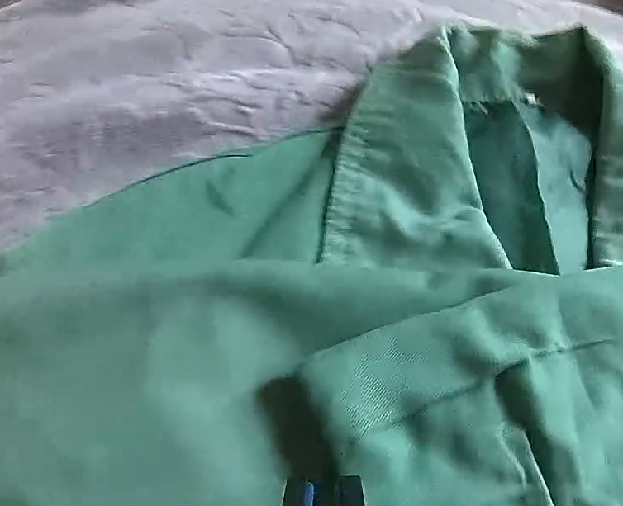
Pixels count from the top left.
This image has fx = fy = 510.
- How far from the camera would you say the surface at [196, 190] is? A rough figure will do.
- Somewhere near 18 centimetres.
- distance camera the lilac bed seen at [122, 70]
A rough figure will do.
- About 24 centimetres.
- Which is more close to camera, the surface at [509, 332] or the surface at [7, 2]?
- The surface at [509, 332].
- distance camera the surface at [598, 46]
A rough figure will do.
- The depth is 20 centimetres.
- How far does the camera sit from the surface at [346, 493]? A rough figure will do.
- Looks like 10 centimetres.
